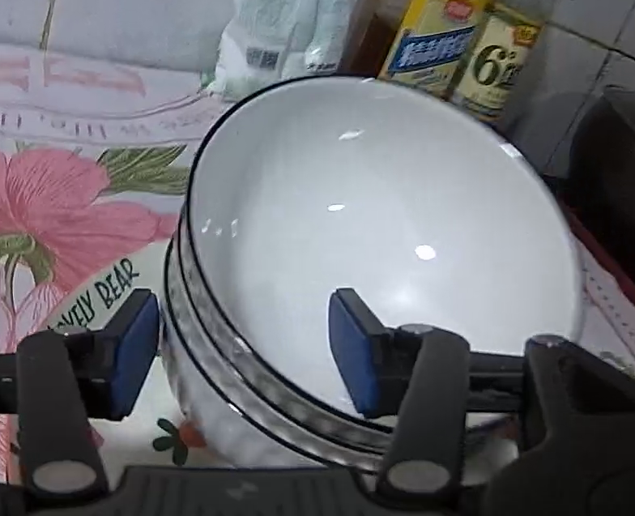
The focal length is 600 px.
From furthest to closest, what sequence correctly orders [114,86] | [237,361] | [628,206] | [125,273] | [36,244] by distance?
[628,206], [114,86], [36,244], [125,273], [237,361]

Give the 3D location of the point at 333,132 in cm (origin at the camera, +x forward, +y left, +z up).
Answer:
(18.0, -0.5, 3.8)

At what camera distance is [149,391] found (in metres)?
0.207

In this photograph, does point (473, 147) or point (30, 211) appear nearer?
point (473, 147)

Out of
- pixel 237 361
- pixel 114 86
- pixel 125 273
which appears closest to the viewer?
pixel 237 361

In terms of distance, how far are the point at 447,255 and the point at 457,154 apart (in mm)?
33

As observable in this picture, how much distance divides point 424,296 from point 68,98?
0.918 feet

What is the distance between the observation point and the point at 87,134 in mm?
341

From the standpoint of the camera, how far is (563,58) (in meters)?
0.614

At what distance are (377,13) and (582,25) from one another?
278mm

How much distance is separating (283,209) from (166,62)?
32.7cm

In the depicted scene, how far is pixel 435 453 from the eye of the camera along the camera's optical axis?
0.072m

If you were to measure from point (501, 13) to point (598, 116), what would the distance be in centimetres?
15.7

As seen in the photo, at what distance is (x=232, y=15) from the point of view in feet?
1.440

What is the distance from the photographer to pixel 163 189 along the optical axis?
33.2 cm

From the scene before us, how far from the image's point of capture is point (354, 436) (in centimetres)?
12.6

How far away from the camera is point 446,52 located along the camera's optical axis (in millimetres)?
467

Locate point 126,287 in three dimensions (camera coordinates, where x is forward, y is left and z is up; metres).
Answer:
(0.210, 0.068, -0.011)

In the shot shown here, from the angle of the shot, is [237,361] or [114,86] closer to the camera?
[237,361]

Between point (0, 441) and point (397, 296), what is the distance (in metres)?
0.148

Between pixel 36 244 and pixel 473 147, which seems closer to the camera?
pixel 473 147

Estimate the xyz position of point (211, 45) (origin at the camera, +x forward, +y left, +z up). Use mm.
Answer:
(452, 82, 167)

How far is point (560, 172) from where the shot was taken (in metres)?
0.753
